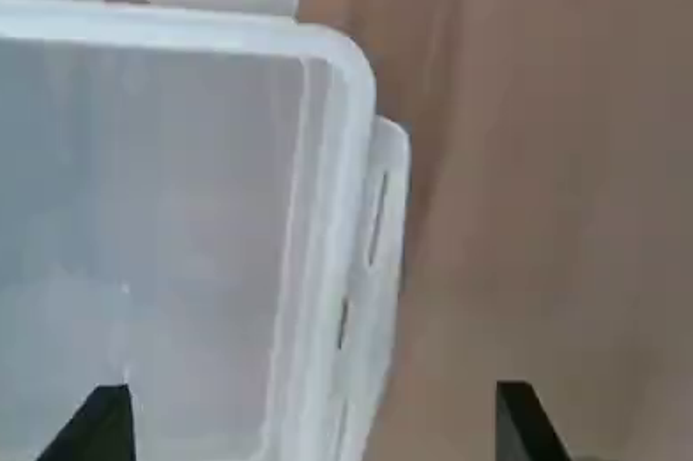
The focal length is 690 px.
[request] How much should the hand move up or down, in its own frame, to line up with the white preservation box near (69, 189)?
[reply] Move 2.1cm up.
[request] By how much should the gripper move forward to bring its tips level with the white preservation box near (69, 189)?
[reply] Estimated 15.2cm.
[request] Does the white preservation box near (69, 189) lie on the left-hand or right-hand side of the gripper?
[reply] Easy: left.
